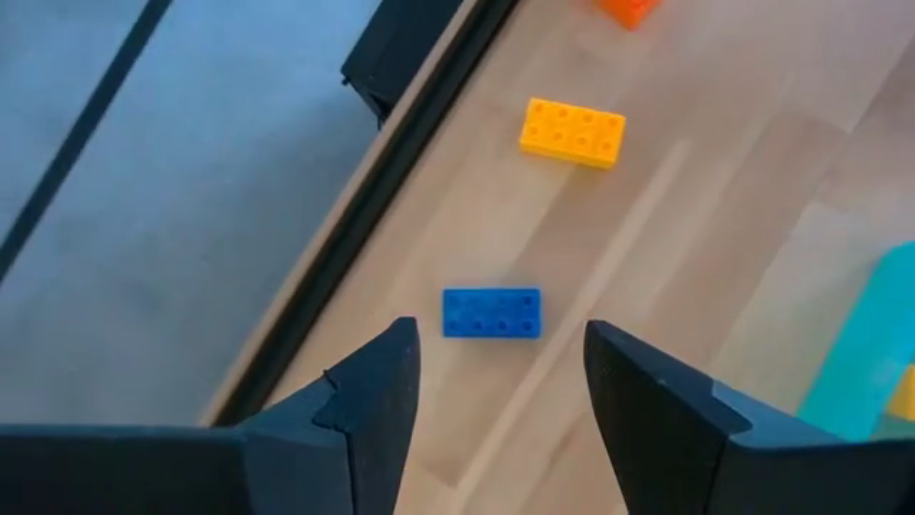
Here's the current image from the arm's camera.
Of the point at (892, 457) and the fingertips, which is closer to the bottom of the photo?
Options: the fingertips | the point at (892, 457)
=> the point at (892, 457)
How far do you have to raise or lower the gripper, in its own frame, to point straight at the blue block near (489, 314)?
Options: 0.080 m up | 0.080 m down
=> 0.080 m down
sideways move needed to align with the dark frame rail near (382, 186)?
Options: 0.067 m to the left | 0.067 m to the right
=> 0.067 m to the left
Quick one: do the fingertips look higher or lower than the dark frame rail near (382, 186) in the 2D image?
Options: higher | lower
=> lower
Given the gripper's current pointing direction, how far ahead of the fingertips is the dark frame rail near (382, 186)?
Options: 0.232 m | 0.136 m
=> 0.232 m
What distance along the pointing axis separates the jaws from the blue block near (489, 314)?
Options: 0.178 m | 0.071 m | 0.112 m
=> 0.178 m
